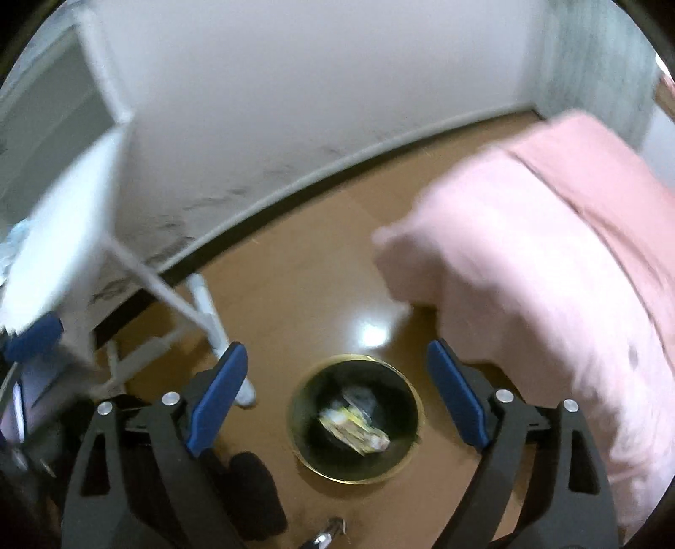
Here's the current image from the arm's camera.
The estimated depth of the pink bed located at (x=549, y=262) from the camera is 30 centimetres.
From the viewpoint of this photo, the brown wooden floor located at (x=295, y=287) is 83 centimetres away.
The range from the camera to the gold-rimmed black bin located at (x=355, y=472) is 40 centimetres.
